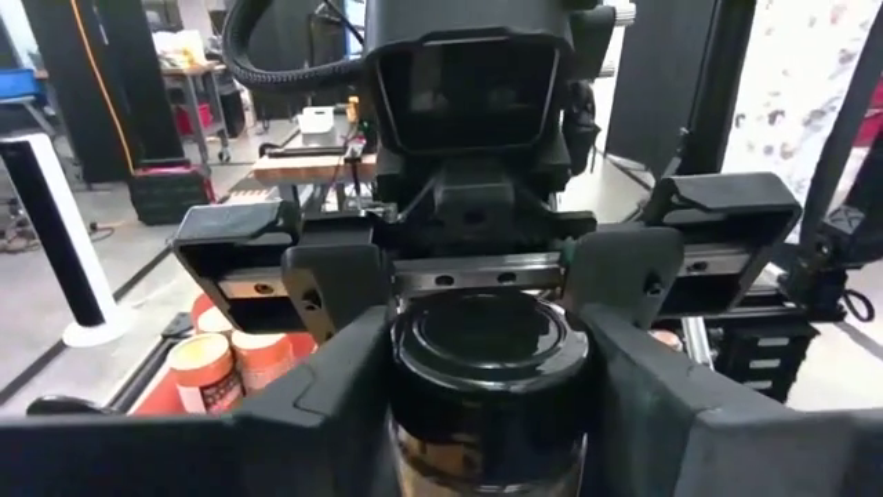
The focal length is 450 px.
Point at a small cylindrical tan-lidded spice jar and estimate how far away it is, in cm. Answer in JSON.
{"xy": [200, 356], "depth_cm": 46.0}
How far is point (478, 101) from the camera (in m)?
0.12
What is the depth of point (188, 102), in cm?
403.5
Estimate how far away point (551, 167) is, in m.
0.13
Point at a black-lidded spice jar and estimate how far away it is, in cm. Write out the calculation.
Position in the image: (491, 380)
Edges: (393, 393), (587, 393)
Apparent size = 587 − 393 = 194 px
Real size ≈ 3.8 cm
Depth = focal length × real size ÷ apparent size = 450 × 3.8 ÷ 194 = 8.8 cm
